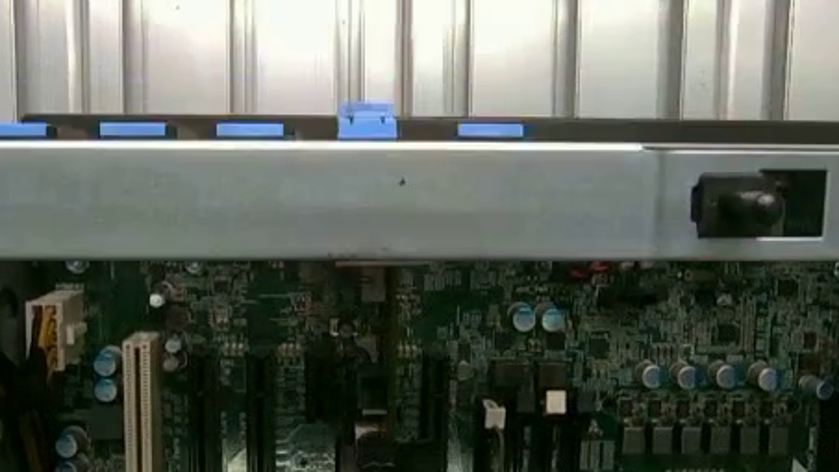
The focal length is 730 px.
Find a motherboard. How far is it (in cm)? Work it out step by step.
Location: (643, 397)
Endpoints: (55, 422), (818, 427)
Apparent size = √((818 − 55)² + (427 − 422)²) = 763 px
True size ≈ 27.3 cm
Depth = focal length × true size / apparent size = 730 × 27.3 / 763 = 26.1 cm
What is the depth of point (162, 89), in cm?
26.4
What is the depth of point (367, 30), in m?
0.264
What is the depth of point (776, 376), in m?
0.254
